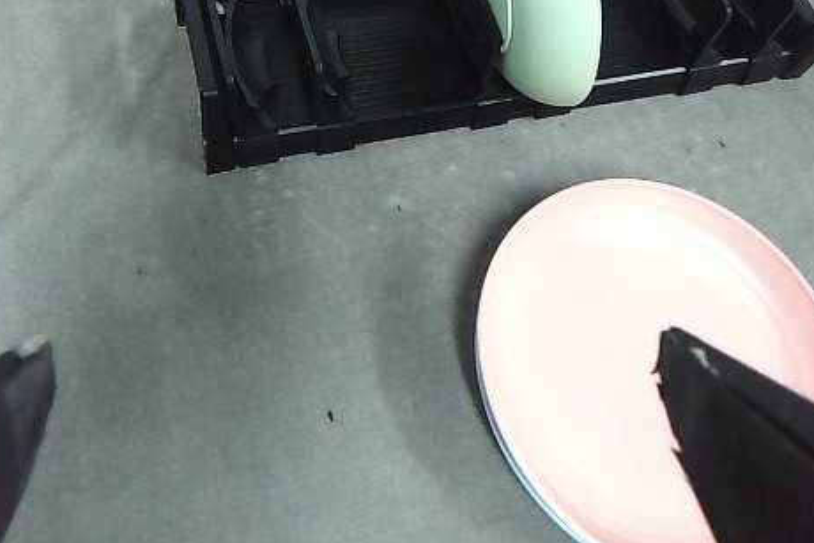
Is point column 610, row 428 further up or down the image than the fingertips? Down
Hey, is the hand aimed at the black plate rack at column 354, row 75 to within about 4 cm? No
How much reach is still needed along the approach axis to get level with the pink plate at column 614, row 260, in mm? 294
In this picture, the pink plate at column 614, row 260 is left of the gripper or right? right
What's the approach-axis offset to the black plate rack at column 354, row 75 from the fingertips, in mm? 374
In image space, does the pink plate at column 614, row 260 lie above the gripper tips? Yes
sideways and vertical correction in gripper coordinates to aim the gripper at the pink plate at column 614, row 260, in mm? right: 141; down: 136
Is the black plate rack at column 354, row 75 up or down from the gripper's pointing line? down
